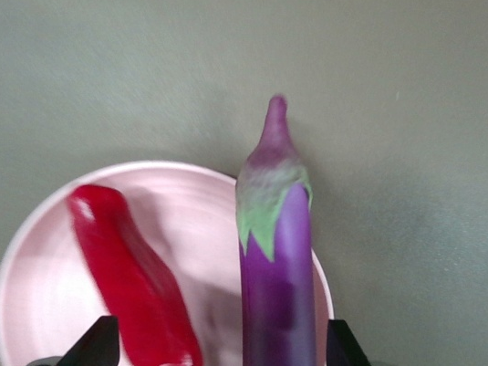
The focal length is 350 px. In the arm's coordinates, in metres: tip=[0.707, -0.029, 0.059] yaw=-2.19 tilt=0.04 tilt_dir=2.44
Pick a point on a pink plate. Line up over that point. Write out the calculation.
Pink plate: pixel (46, 299)
Where the gripper would land: (229, 293)
Gap right in the picture ≈ -0.114 m
Gap up in the picture ≈ -0.002 m
Picture right, in the arm's axes = (cos(yaw), sin(yaw)) = (cos(-2.19), sin(-2.19)) = (-0.580, -0.814)
Picture up, in the arm's axes = (-sin(yaw), cos(yaw)) = (0.814, -0.580)
Move = gap right * picture right + gap up * picture up = -0.114 * (-0.580, -0.814) + (-0.002) * (0.814, -0.580) = (0.064, 0.094) m
Target = tip + move = (0.707, -0.029) + (0.064, 0.094) = (0.771, 0.065) m
Distance to move = sqrt(0.064^2 + 0.094^2) = 0.114 m
Lined up before the move (within 0.02 m)? 0.114 >= 0.02, so no
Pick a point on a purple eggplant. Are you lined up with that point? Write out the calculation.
Purple eggplant: pixel (274, 190)
Where the gripper would land: (229, 293)
Gap right in the picture ≈ 0.024 m
Gap up in the picture ≈ 0.070 m
Picture right, in the arm's axes = (cos(yaw), sin(yaw)) = (cos(-2.19), sin(-2.19)) = (-0.580, -0.814)
Picture up, in the arm's axes = (-sin(yaw), cos(yaw)) = (0.814, -0.580)
Move = gap right * picture right + gap up * picture up = 0.024 * (-0.580, -0.814) + 0.070 * (0.814, -0.580) = (0.043, -0.060) m
Target = tip + move = (0.707, -0.029) + (0.043, -0.060) = (0.750, -0.089) m
Distance to move = sqrt(0.043^2 + (-0.060)^2) = 0.074 m
Lined up (within 0.02 m)? 0.074 >= 0.02, so no
